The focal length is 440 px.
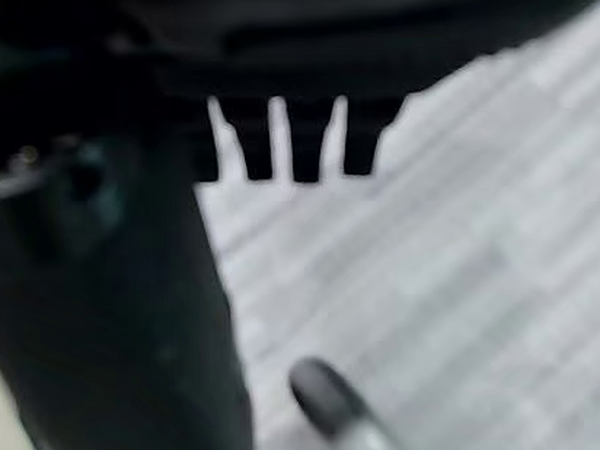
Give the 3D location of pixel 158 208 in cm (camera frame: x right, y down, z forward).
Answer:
(-2.4, -0.3, 7.4)

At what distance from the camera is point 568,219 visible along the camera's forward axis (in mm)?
603

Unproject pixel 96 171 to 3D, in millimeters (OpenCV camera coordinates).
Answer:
(-30, -8, 65)

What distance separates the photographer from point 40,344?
75mm

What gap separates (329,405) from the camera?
0.592 m

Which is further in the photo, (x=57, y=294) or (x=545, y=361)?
(x=545, y=361)

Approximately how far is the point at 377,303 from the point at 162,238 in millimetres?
579

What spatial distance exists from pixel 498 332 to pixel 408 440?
18.0 centimetres

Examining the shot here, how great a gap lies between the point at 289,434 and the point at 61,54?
2.061 feet

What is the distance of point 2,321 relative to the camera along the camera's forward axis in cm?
7.2

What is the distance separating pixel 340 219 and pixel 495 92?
31.4 centimetres

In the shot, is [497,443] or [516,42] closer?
[516,42]

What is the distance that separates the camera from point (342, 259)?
0.656 meters

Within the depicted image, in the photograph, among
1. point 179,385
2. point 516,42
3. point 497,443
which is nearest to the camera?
point 516,42

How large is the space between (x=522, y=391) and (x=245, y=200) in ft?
1.541

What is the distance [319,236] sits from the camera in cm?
67.4

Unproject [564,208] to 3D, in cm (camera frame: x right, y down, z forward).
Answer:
(36.5, -2.3, 60.7)

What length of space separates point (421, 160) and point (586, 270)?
261 mm

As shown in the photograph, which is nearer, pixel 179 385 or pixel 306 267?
pixel 179 385

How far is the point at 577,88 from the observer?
64.7 cm

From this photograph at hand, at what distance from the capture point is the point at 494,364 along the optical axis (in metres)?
0.580

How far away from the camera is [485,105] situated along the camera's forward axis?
0.671 meters

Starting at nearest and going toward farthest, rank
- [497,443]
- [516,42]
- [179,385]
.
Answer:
[516,42]
[179,385]
[497,443]
